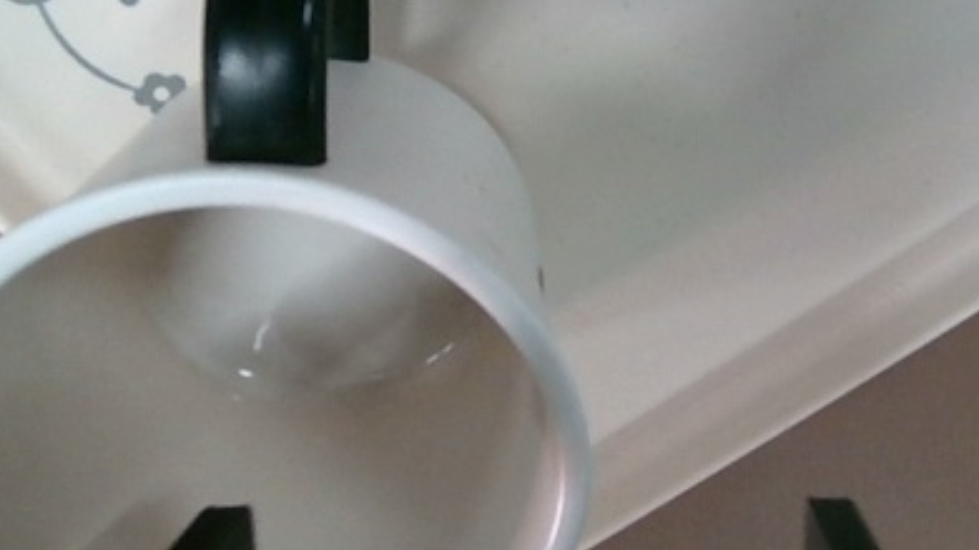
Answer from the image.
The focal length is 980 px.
After spinning the image half a turn, is the cup on the right-hand side?
A. no B. yes
Answer:
B. yes
If the cup were knocked straight sideways toward the farther of the photo's left and right edges, which edge would it head for, left or right?
A. right B. left
Answer:
A. right
